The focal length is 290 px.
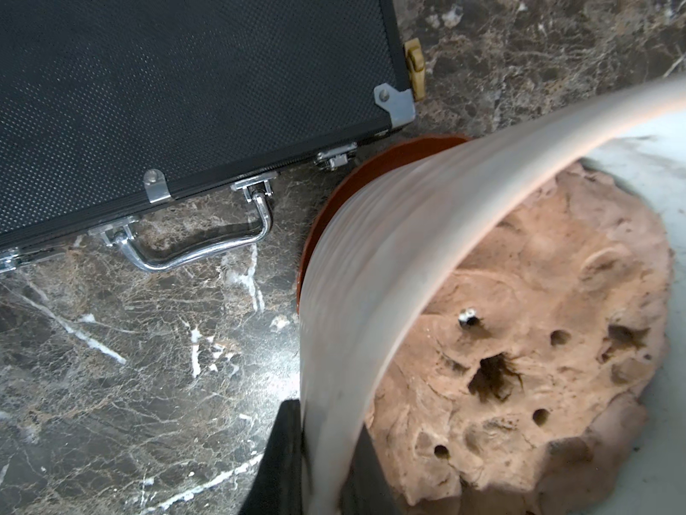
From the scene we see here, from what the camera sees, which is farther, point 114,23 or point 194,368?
point 194,368

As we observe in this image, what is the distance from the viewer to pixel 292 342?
23.6 cm

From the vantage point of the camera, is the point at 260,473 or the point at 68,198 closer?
the point at 260,473

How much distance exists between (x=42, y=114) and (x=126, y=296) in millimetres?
122

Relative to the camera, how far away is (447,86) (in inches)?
8.95

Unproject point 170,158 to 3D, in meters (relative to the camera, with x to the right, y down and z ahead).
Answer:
(-0.093, -0.050, 0.146)

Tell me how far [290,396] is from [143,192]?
0.183m

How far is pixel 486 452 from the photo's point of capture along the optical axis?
0.412 ft

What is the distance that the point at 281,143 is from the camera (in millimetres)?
156

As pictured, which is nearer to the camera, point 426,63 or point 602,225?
point 602,225

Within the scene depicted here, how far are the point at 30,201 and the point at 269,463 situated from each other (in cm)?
17.7

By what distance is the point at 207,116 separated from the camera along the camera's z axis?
5.77 inches

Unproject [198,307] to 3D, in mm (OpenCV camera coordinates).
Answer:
(-114, 36, 218)

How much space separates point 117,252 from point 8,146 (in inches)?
3.39

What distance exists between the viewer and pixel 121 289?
0.673 feet

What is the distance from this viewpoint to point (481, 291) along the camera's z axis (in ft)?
0.369

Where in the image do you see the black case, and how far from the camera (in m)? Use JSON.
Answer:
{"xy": [139, 111], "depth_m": 0.140}

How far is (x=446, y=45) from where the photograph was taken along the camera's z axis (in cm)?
22.2
